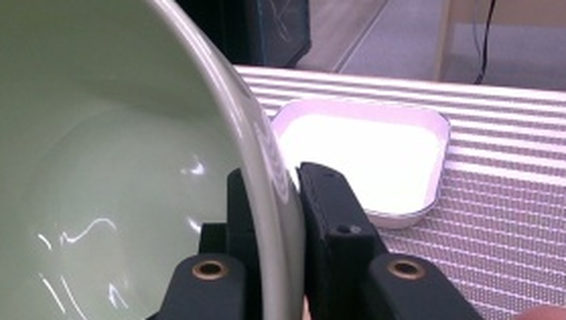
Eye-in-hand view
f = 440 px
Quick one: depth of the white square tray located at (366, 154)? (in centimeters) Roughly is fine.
Around 38 cm.
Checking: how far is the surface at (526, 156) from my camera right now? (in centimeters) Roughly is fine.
It's 37 cm away.
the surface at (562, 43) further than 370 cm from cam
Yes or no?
No
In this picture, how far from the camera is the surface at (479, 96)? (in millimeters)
I'd say 452 mm.
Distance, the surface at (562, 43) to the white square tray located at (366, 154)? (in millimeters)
About 2109 mm.
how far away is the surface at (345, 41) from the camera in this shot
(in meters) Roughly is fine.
2.30 m from the camera.
